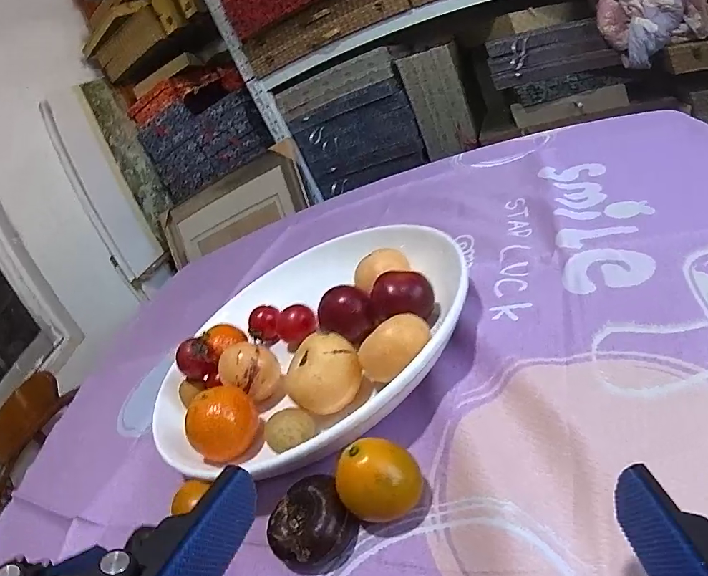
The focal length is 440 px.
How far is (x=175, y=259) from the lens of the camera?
1.663 meters

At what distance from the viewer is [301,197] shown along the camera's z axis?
141.6 cm

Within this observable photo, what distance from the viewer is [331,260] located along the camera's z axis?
0.410 m

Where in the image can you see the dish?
(449, 312)

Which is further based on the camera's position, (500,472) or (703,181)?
(703,181)

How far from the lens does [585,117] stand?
42.24 inches

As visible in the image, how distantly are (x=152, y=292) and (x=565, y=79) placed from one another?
5.245ft

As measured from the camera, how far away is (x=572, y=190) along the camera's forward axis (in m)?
0.377

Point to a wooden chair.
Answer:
(18, 420)

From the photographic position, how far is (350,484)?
0.176 meters

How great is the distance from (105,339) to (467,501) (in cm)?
155.8

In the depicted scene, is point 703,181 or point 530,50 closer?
point 703,181

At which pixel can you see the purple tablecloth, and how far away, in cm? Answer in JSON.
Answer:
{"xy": [691, 377], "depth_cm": 16.1}

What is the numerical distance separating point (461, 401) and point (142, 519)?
248 mm

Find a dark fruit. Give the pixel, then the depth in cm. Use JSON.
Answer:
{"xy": [308, 521], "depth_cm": 17.8}

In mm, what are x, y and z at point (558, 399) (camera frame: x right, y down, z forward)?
(99, 53, 193)

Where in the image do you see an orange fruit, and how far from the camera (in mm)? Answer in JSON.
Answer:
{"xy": [378, 478], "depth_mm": 172}

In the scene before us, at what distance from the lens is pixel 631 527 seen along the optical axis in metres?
0.082

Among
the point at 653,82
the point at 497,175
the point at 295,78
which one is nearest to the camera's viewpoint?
the point at 497,175

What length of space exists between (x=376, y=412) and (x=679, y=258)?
22.0 centimetres

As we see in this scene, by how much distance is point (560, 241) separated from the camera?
30.5cm

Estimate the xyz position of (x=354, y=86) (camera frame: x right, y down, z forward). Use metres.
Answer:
(-0.022, -0.631, 1.280)
